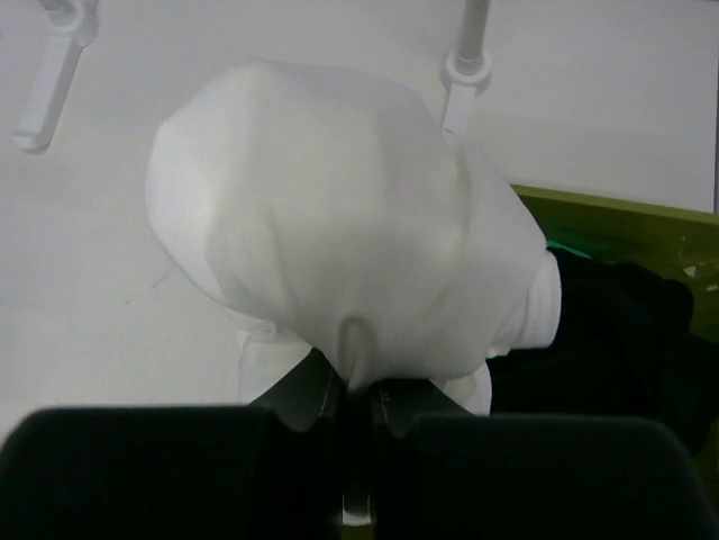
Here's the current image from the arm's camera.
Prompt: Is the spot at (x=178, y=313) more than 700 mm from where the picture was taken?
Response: No

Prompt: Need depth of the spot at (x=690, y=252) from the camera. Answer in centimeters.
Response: Estimated at 35.8 cm.

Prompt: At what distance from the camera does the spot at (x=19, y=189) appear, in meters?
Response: Its depth is about 0.546 m.

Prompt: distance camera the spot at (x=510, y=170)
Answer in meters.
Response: Around 0.521 m.

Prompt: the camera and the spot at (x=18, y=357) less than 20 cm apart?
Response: No

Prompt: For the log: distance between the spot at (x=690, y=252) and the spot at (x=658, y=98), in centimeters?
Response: It's about 28.3 cm.

